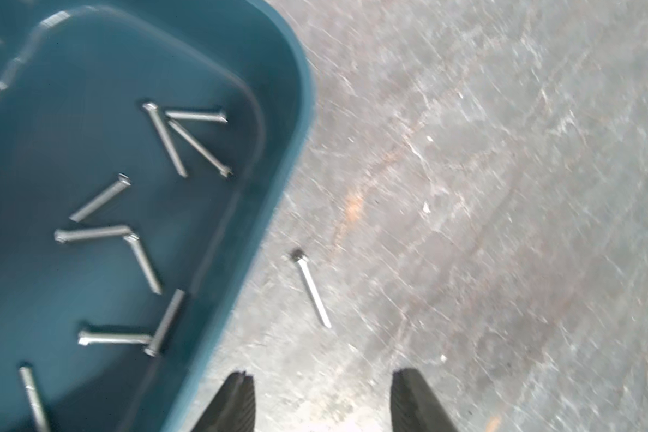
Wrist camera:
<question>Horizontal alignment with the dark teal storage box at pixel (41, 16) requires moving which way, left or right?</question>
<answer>left</answer>
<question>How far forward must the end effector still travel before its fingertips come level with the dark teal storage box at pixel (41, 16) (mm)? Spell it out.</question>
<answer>one hundred forty-nine millimetres</answer>
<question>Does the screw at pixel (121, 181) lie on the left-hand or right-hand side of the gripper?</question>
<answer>left</answer>
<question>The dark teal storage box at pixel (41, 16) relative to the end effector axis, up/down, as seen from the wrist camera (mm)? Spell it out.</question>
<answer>up by seventy-seven millimetres</answer>
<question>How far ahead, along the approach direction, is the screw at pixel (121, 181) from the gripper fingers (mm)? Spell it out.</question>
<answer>one hundred fifteen millimetres</answer>
